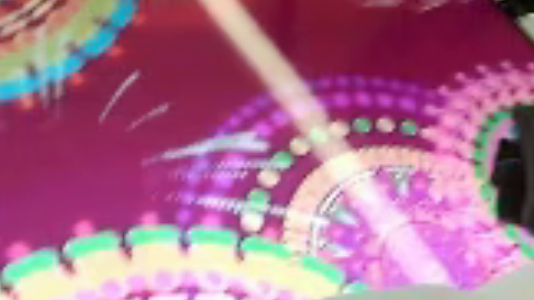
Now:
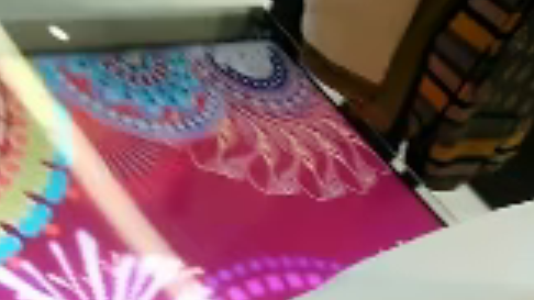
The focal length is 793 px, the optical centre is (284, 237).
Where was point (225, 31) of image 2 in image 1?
out of view
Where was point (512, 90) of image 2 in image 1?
out of view
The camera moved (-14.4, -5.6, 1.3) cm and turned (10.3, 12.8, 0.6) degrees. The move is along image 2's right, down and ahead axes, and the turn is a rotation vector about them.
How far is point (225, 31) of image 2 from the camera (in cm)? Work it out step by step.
In image 1: out of view, so can't triangulate
Estimated depth ≈ 134.4 cm
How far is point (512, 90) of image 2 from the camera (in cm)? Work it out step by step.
In image 1: out of view, so can't triangulate
Estimated depth ≈ 121.6 cm
